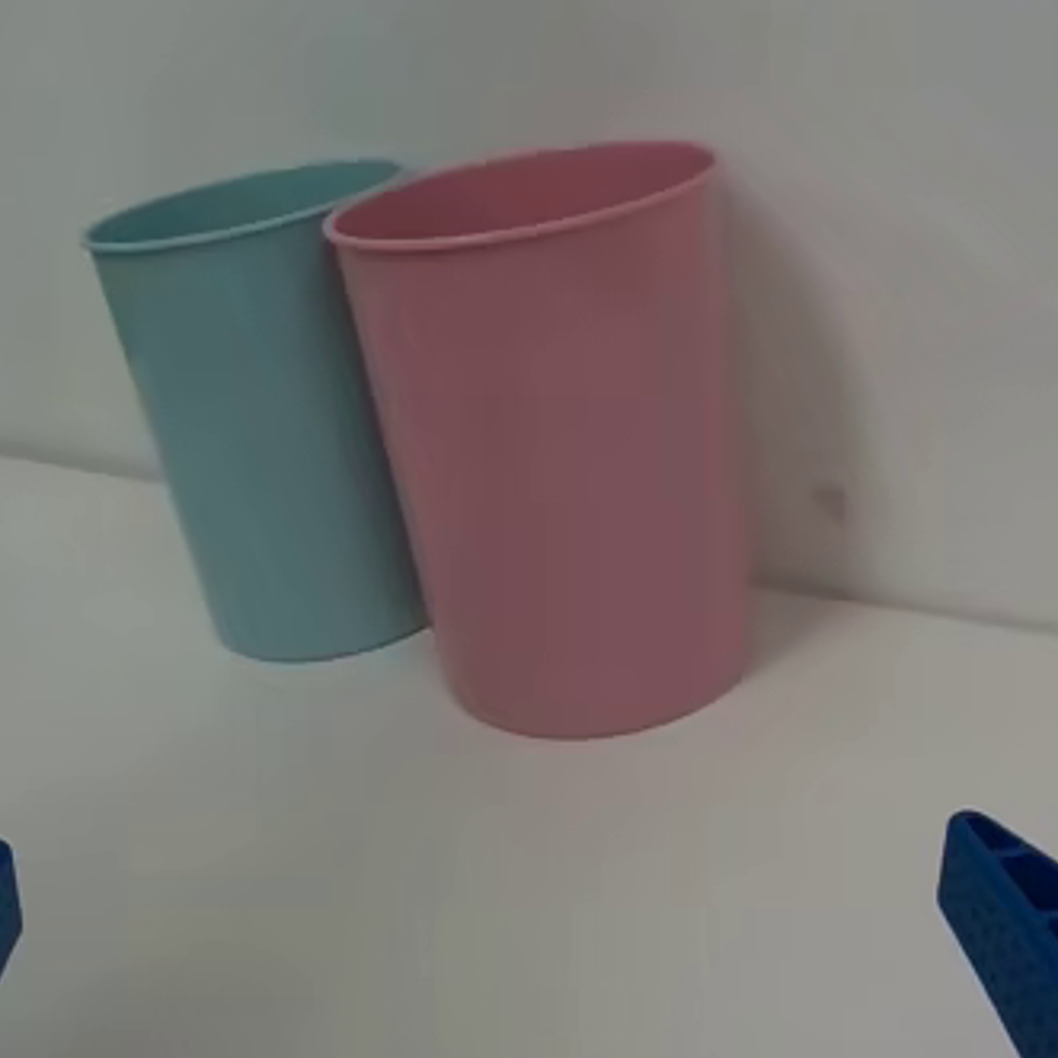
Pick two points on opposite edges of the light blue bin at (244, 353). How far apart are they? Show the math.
True size: about 26.4 cm
Edge pixels: (241, 177), (268, 658)
Size in pixels = sqrt((268 - 241)^2 + (658 - 177)^2) = 482 px
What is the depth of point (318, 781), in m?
0.55
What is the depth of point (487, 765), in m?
0.54
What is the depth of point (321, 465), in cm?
59.5
